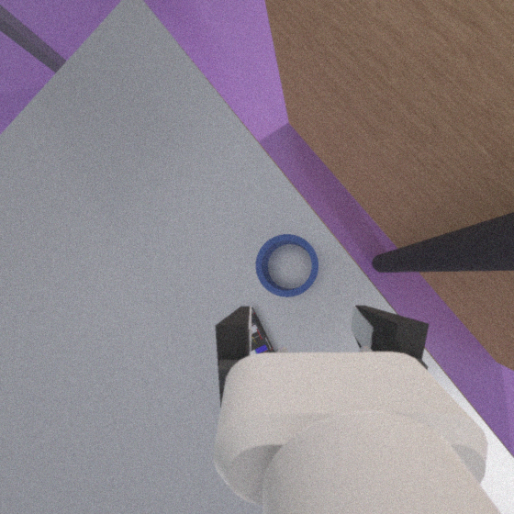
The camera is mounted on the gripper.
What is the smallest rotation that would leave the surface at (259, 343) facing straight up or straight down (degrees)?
0 deg.

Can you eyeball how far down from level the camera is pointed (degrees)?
75 deg.

